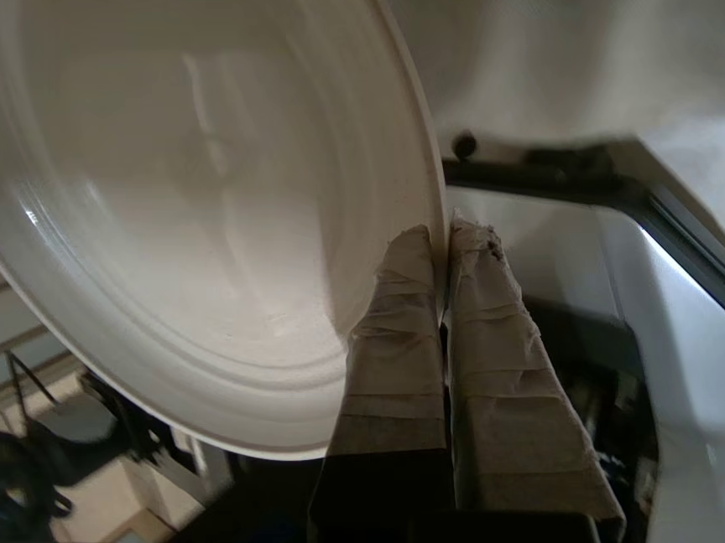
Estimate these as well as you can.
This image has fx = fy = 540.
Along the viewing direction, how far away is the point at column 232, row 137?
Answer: 188 millimeters
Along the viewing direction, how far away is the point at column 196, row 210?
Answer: 209 millimeters
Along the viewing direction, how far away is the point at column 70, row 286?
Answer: 222 millimeters
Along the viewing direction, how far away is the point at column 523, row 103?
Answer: 638 millimeters
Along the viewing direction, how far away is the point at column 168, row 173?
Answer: 207 millimeters
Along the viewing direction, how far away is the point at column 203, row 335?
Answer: 226 millimeters
